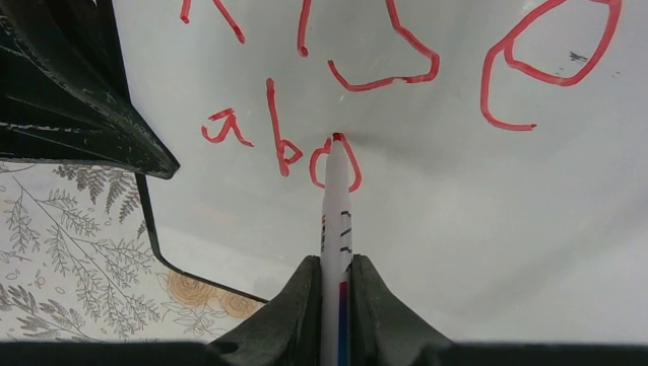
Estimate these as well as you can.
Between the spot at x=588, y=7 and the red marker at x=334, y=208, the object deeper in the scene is the red marker at x=334, y=208.
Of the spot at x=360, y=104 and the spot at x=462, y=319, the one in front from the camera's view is the spot at x=360, y=104.
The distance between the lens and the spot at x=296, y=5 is 142 mm.
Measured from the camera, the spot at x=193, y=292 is 352 mm away.
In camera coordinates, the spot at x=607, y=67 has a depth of 128 mm.
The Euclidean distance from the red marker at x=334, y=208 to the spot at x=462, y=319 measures 169 mm.
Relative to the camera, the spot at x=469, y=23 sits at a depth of 131 mm.
